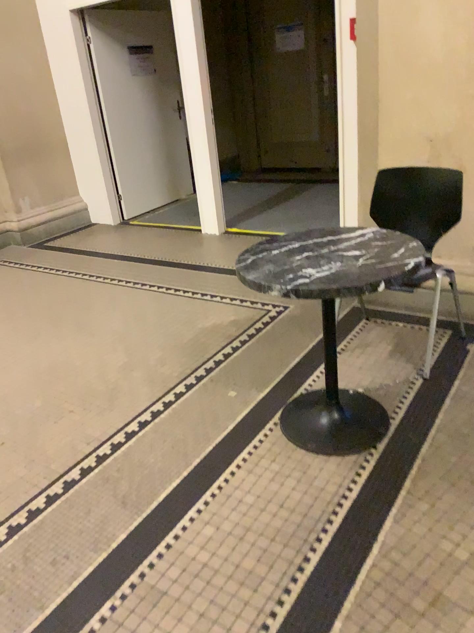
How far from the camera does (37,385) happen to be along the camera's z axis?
8.59 ft

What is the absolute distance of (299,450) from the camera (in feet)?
6.42

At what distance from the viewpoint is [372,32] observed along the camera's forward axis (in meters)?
2.63

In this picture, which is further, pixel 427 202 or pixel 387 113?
pixel 387 113

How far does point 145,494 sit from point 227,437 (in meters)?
0.40

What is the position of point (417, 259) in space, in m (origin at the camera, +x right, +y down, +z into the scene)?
(0.58, -0.16, 1.66)

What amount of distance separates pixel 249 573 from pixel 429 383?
3.95 ft

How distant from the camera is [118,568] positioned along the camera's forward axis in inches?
61.6

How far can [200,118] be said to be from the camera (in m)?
4.52

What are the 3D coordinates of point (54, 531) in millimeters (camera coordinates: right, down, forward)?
(-602, 735, 1734)

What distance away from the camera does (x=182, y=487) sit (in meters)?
1.85

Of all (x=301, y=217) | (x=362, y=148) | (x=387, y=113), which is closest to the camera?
(x=387, y=113)

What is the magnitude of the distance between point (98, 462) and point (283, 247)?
109cm

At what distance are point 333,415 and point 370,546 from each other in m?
0.63

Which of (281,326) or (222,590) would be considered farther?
(281,326)

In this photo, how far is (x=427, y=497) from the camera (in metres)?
1.69

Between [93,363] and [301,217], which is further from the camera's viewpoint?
[301,217]

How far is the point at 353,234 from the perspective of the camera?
1902 mm

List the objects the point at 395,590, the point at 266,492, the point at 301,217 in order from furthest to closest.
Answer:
the point at 301,217 → the point at 266,492 → the point at 395,590

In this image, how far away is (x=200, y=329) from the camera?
2992 millimetres

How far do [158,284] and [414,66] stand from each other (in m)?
2.10

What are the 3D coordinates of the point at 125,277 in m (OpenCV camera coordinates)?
(-0.83, -0.25, 3.94)

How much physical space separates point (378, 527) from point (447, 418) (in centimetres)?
63
